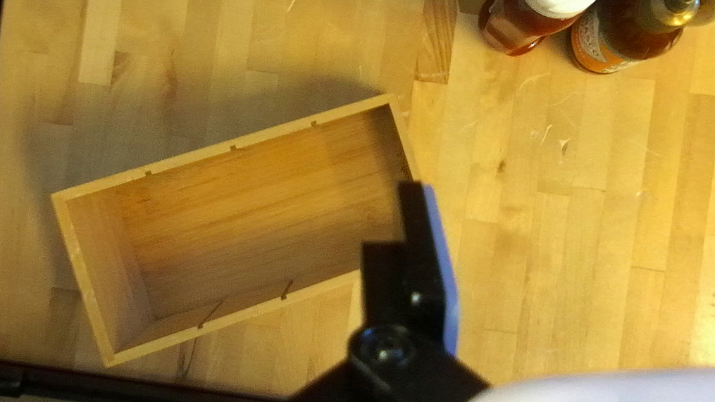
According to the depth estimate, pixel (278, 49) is 24.1 in from the camera.
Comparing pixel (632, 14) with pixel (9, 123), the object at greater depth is pixel (9, 123).
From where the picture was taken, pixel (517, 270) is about 24.5 in away.
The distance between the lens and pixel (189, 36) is 24.1 in.
